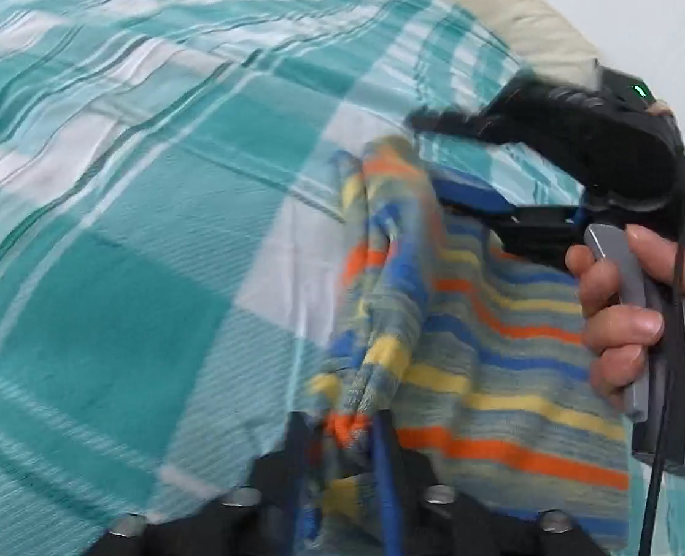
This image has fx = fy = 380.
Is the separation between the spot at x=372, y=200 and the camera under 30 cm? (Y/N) Y
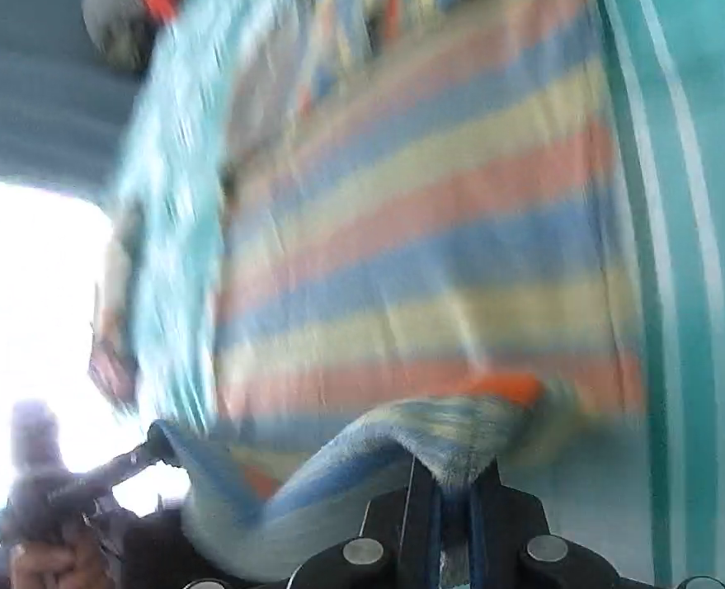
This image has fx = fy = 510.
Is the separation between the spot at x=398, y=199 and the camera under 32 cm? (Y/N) Y
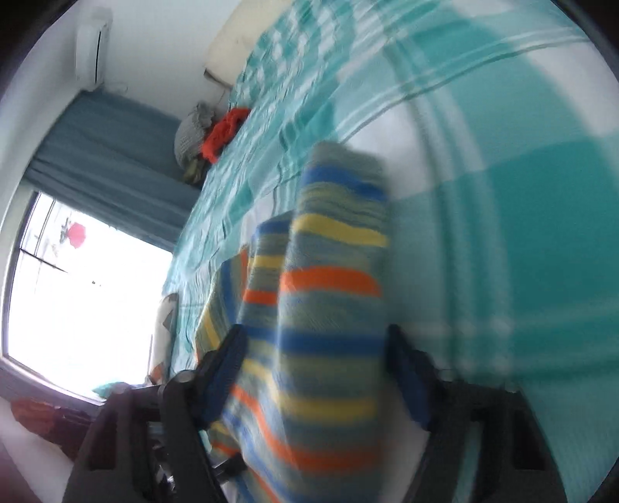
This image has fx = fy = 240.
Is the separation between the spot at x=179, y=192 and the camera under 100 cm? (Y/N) N
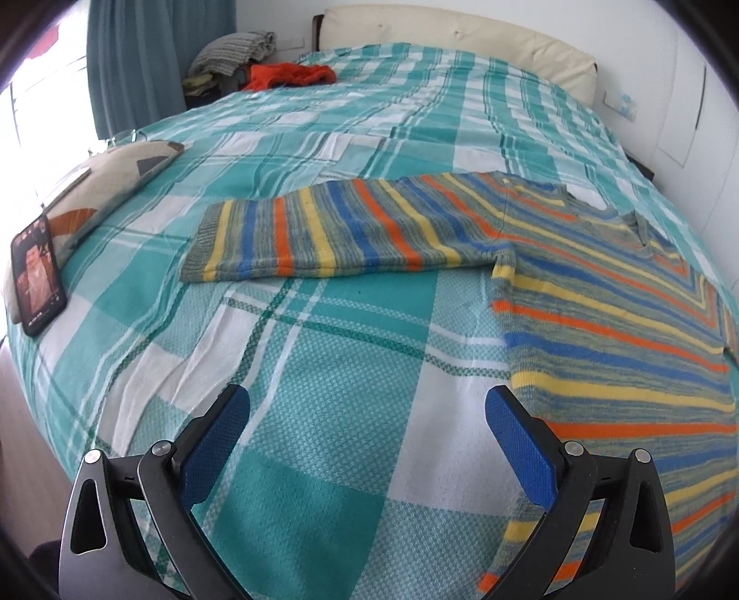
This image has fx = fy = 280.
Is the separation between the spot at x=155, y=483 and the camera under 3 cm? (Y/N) N
